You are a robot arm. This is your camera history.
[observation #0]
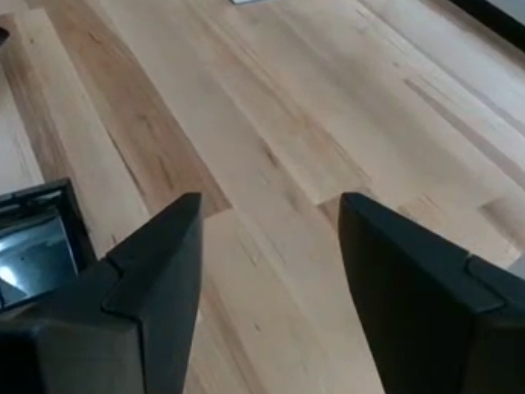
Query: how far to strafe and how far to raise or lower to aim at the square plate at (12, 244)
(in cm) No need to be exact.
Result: left 12, then down 8
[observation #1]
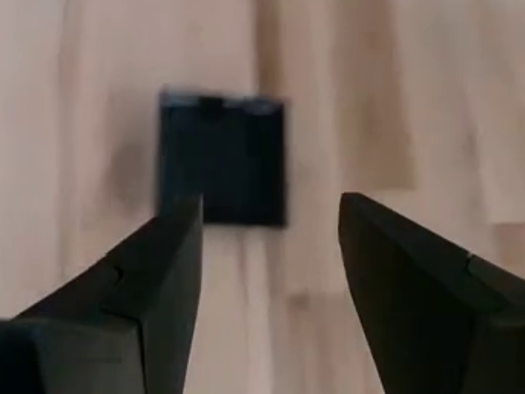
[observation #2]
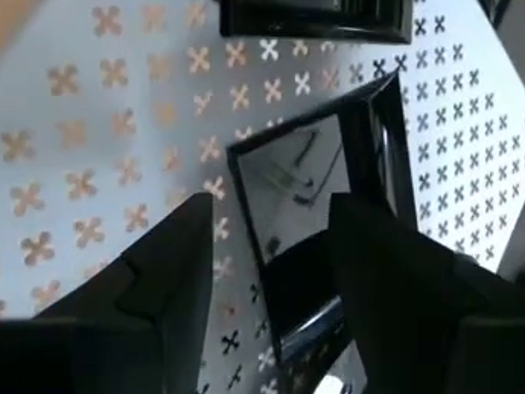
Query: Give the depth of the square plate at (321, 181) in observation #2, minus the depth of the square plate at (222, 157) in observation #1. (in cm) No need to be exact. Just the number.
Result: -9
